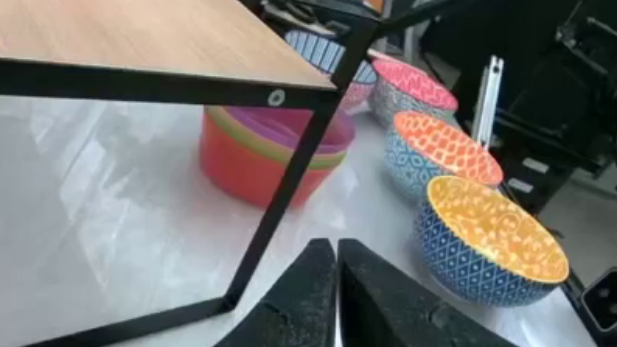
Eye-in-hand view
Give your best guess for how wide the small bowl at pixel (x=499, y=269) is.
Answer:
10.3 cm
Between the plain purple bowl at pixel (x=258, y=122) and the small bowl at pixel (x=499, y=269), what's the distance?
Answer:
19.2 cm
